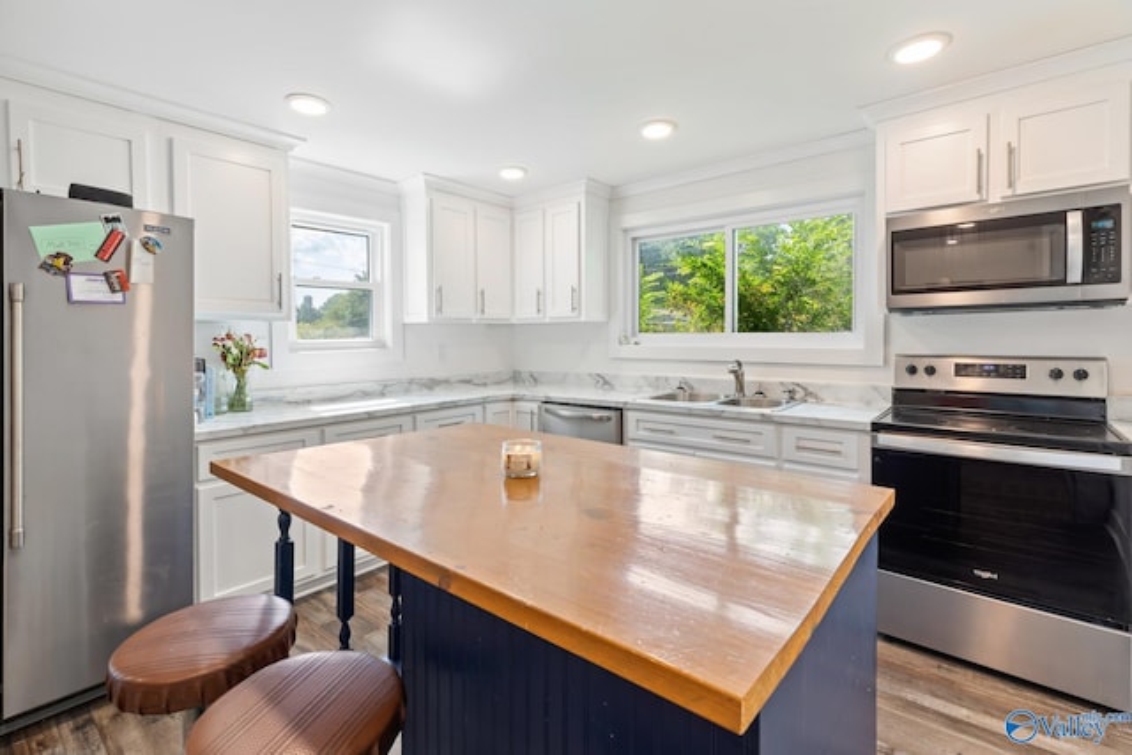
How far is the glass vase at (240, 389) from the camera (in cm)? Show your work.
Opposite edges: (240, 371), (239, 412)
Real size ≈ 20.9 cm
Size in pixels = √((240 - 239)² + (412 - 371)²) = 41 px
Focal length ≈ 570 px
Depth = focal length · real size / size in pixels = 570 · 20.9 / 41 = 290.6 cm
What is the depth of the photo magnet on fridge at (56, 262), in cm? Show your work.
Opposite edges: (39, 263), (73, 263)
Real size ≈ 10.9 cm
Size in pixels = 73 - 39 = 34 px
Depth = focal length · real size / size in pixels = 570 · 10.9 / 34 = 182.7 cm
